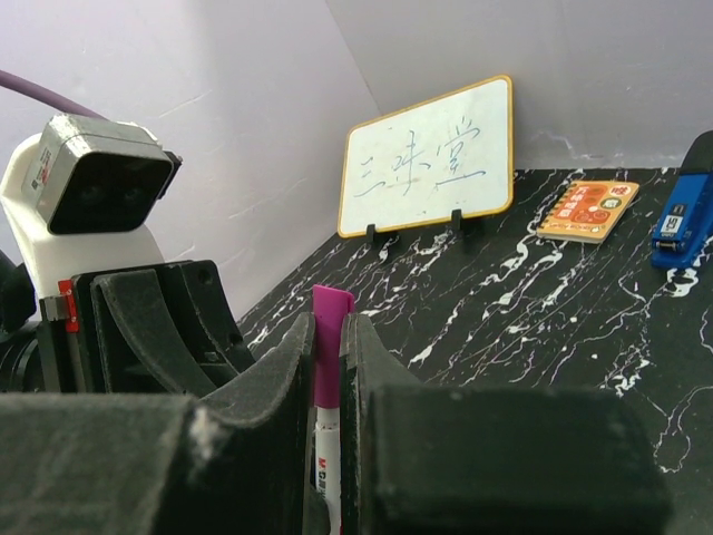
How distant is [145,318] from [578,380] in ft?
1.117

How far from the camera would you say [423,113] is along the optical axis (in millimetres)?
697

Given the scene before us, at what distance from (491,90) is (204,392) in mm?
609

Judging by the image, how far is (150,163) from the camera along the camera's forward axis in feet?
0.572

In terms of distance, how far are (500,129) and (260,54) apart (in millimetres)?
417

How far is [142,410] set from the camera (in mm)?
32

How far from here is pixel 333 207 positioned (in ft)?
2.810

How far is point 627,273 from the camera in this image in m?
0.425

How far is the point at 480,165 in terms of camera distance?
608 millimetres

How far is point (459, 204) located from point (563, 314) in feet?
0.778

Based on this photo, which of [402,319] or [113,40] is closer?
[402,319]

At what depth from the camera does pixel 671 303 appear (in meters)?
0.377

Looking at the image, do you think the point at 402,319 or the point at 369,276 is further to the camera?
the point at 369,276

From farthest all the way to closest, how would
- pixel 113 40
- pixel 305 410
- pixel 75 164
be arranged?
pixel 113 40 → pixel 75 164 → pixel 305 410

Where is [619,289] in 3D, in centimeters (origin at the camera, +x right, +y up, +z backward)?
(25.1, -1.7, -41.6)

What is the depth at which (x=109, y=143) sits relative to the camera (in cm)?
16.1

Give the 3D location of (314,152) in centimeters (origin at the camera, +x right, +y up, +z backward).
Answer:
(-7.9, 22.1, -81.3)

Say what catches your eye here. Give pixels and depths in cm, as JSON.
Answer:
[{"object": "white barrel", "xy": [326, 469], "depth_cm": 14.9}]
